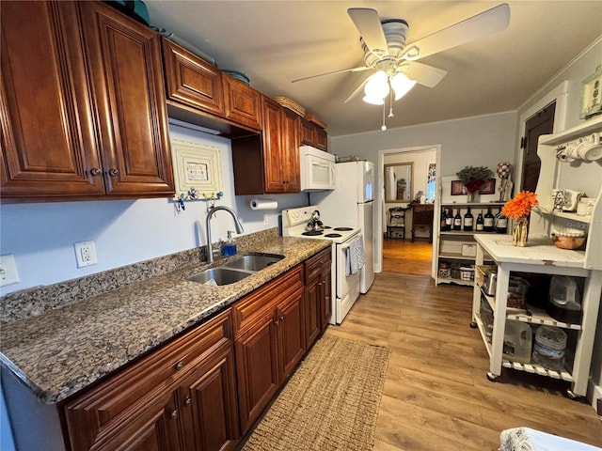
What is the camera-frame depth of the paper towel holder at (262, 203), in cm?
211.5
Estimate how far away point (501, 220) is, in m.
3.00
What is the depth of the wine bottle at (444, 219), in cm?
336.5
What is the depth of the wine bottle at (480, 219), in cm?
321.1
